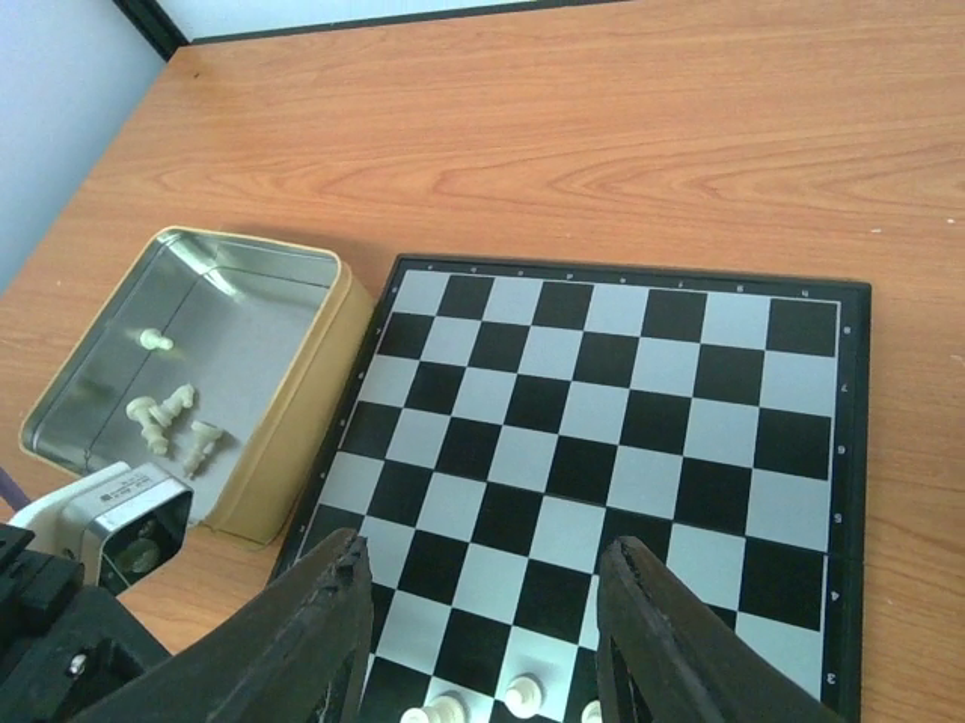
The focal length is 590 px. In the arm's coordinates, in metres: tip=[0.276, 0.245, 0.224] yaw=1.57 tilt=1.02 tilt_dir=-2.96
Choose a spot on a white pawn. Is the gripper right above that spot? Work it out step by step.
White pawn: pixel (523, 693)
Going straight down, the gripper lands at: (622, 641)
Offset right in the image ≈ -0.044 m
Offset up in the image ≈ -0.020 m
Image right, in the arm's axes = (cos(yaw), sin(yaw)) = (cos(1.57), sin(1.57)) = (0.001, 1.000)
Image up, in the arm's axes = (-sin(yaw), cos(yaw)) = (-1.000, 0.001)
Move = offset right · image right + offset up · image up = -0.044 · (0.001, 1.000) + (-0.020) · (-1.000, 0.001) = (0.020, -0.044) m
New position = tip + move = (0.276, 0.245) + (0.020, -0.044) = (0.296, 0.201) m
Length of the move = √(0.020² + (-0.044)²) = 0.048 m
Lined up (within 0.02 m)? 0.048 ≥ 0.02, so no
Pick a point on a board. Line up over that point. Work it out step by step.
Board: pixel (537, 413)
Going straight down, the gripper lands at: (622, 641)
Offset right in the image ≈ -0.034 m
Offset up in the image ≈ 0.114 m
Image right, in the arm's axes = (cos(yaw), sin(yaw)) = (cos(1.57), sin(1.57)) = (0.001, 1.000)
Image up, in the arm's axes = (-sin(yaw), cos(yaw)) = (-1.000, 0.001)
Move = offset right · image right + offset up · image up = -0.034 · (0.001, 1.000) + 0.114 · (-1.000, 0.001) = (-0.114, -0.034) m
New position = tip + move = (0.276, 0.245) + (-0.114, -0.034) = (0.162, 0.211) m
Length of the move = √((-0.114)² + (-0.034)²) = 0.119 m
Lined up to begin with (within 0.02 m)? 0.119 ≥ 0.02, so no
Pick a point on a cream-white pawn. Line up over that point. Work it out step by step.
Cream-white pawn: pixel (139, 407)
Going straight down, the gripper lands at: (622, 641)
Offset right in the image ≈ -0.311 m
Offset up in the image ≈ 0.151 m
Image right, in the arm's axes = (cos(yaw), sin(yaw)) = (cos(1.57), sin(1.57)) = (0.001, 1.000)
Image up, in the arm's axes = (-sin(yaw), cos(yaw)) = (-1.000, 0.001)
Move = offset right · image right + offset up · image up = -0.311 · (0.001, 1.000) + 0.151 · (-1.000, 0.001) = (-0.151, -0.311) m
New position = tip + move = (0.276, 0.245) + (-0.151, -0.311) = (0.125, -0.066) m
Length of the move = √((-0.151)² + (-0.311)²) = 0.346 m
Lined up to begin with (within 0.02 m)? 0.346 ≥ 0.02, so no
